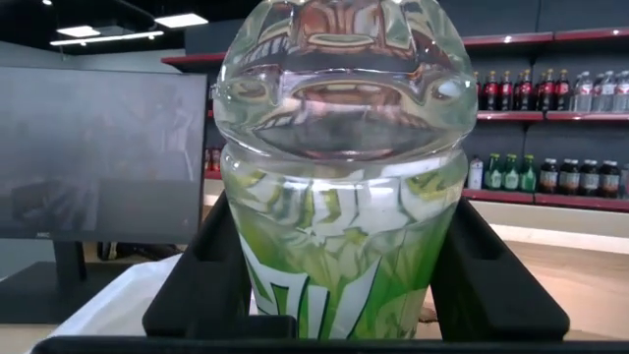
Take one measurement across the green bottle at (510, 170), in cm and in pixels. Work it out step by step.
True size ≈ 19.7 cm
Edges: (510, 154), (510, 190)
Size in pixels = 190 - 154 = 36 px
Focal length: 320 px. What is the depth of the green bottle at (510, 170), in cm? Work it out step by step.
Depth = focal length × true size / size in pixels = 320 × 19.7 / 36 = 175.1 cm
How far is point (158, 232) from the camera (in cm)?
52.0
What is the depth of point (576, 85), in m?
1.565
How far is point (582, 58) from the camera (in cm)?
158.5
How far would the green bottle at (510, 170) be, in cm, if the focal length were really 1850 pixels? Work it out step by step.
Depth = focal length × true size / size in pixels = 1850 × 19.7 / 36 = 1012.4 cm
